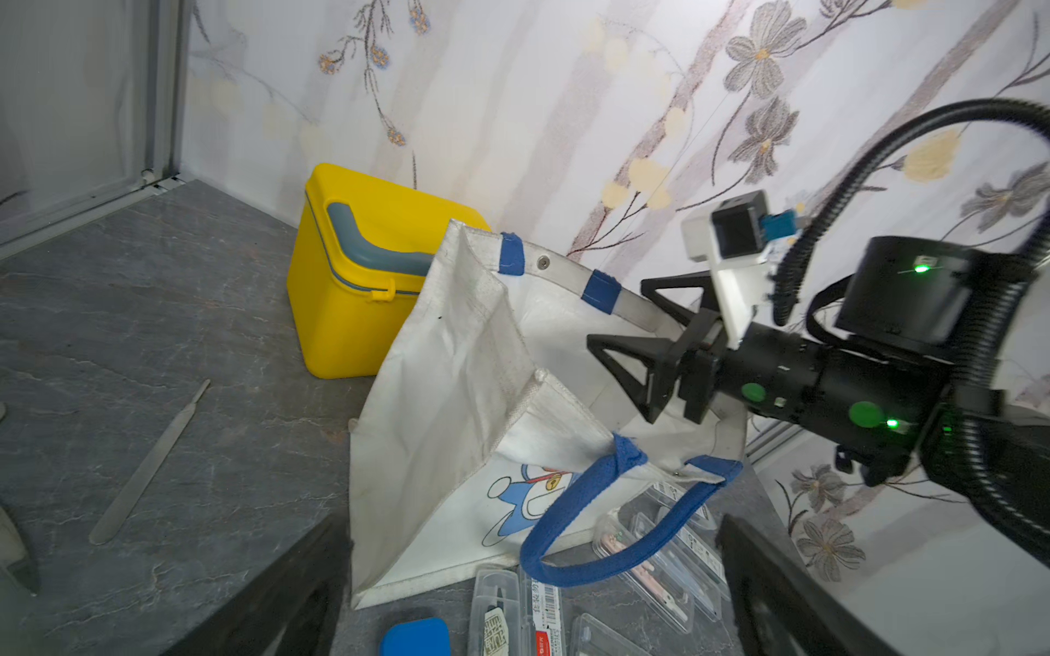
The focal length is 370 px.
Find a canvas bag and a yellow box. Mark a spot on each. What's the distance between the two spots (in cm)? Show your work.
Canvas bag: pixel (494, 411), depth ≈ 21.6 cm
Yellow box: pixel (373, 226), depth ≈ 33.2 cm
Difference across the image ≈ 17.9 cm
Depth difference = 33.2 − 21.6 = 11.6 cm
Straight-line distance = √(difference across the image² + depth difference²) = √(17.9² + 11.6²) = 21.3 cm
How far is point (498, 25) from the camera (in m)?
0.43
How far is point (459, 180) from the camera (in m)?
0.52
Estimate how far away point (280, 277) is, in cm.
42.6
